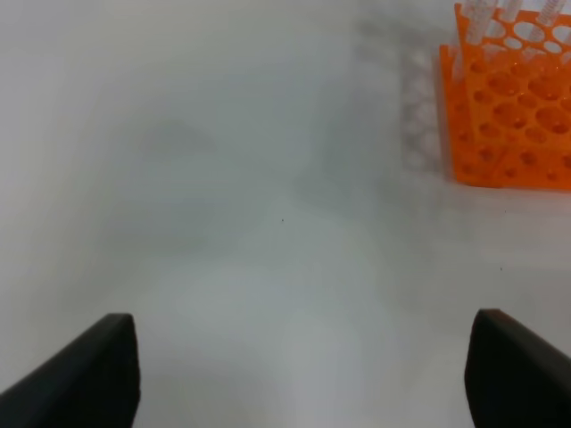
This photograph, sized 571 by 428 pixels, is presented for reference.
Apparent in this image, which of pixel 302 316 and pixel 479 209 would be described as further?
pixel 479 209

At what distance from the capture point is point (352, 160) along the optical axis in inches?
18.63

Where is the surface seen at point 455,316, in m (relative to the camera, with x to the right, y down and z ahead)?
(0.121, 0.073, 0.398)

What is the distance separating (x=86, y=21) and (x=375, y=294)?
0.396m

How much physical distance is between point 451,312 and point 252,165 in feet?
0.652

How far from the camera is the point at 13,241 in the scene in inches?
15.92

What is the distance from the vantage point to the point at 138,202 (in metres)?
0.432

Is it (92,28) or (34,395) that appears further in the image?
(92,28)

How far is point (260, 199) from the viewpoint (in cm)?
44.2

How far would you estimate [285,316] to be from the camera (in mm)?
387

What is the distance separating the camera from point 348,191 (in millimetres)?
454

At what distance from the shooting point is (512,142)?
42.8 centimetres

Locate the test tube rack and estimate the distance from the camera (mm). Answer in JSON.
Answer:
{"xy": [508, 115], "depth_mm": 453}

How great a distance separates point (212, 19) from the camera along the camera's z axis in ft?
1.855

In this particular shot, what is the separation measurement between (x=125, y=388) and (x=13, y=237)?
0.338m

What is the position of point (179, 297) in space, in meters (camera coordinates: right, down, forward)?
(-0.079, 0.057, 0.389)

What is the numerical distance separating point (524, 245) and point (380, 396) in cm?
17.7

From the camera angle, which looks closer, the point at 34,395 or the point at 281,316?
the point at 34,395
